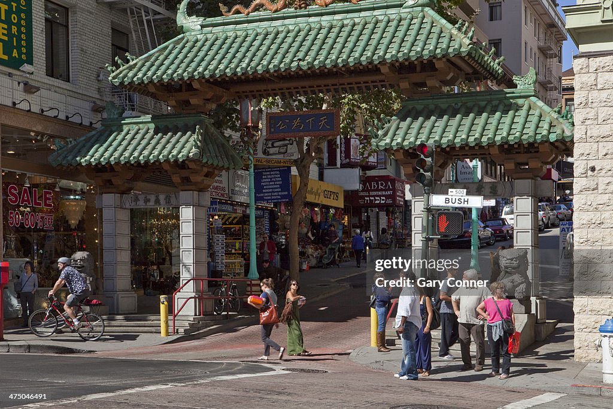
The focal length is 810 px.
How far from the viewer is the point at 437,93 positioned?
750 inches

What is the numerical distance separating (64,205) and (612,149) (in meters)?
15.6

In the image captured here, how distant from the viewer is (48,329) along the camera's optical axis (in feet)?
64.4

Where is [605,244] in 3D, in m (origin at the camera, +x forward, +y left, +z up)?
(15.44, -5.71, -0.77)

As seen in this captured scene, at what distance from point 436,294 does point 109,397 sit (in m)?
8.13

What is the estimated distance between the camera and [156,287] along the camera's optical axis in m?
28.8

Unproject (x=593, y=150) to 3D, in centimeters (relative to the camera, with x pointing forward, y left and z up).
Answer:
(1555, -552, 104)

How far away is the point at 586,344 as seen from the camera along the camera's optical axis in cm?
1550

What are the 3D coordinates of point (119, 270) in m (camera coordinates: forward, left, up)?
(22.39, 5.19, -1.84)

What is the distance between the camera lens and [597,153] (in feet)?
50.9

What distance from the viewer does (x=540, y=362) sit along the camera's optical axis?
52.7ft

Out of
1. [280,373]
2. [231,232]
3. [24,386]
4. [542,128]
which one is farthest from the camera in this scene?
[231,232]

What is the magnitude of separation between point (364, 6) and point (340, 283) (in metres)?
13.1

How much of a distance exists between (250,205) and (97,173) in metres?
6.90

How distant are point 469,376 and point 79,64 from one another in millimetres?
15991

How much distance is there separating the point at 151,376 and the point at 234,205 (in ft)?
67.7

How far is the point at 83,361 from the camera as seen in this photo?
15.5 m

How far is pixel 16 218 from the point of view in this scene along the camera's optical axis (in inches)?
865

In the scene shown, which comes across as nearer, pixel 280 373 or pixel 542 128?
pixel 280 373

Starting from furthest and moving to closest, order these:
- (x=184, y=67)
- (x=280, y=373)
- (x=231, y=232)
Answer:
(x=231, y=232) → (x=184, y=67) → (x=280, y=373)

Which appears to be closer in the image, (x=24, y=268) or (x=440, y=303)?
(x=440, y=303)

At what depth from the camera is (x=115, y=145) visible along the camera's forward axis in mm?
21422

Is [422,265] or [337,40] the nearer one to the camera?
[422,265]
